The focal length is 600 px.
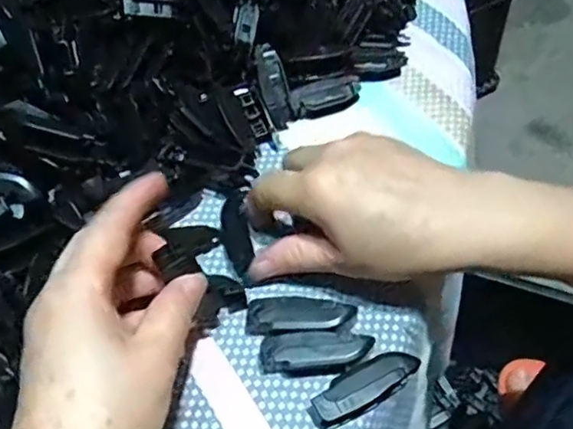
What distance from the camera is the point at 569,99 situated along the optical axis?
149.4 cm

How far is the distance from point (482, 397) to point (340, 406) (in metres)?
0.852

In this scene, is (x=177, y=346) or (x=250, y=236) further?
(x=250, y=236)

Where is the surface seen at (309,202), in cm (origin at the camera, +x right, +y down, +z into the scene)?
(1.1, -0.6, 28.2)

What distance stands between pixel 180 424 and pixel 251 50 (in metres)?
0.225

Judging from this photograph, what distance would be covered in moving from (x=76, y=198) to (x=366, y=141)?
158 mm

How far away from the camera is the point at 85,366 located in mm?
215

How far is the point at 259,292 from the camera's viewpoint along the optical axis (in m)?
0.324

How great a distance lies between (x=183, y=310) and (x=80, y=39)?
187 mm

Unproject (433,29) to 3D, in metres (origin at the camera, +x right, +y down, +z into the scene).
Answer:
(0.109, -0.136, 0.441)

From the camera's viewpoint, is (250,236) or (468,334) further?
(468,334)

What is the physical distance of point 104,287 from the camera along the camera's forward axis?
23.4 centimetres

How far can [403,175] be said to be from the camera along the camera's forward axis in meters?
0.277

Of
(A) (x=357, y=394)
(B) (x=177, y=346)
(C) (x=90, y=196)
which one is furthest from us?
(C) (x=90, y=196)

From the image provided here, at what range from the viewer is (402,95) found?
400mm

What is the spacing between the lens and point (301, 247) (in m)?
0.303

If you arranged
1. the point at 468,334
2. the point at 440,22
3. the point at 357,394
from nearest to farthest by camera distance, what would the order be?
1. the point at 357,394
2. the point at 440,22
3. the point at 468,334

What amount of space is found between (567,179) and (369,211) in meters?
1.260

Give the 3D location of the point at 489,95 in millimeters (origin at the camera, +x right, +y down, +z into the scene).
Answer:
(516, -304, 1517)

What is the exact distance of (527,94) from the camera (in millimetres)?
1517

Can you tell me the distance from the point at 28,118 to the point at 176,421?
0.174 metres

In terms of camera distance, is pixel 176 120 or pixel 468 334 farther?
pixel 468 334

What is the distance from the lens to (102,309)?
228 millimetres
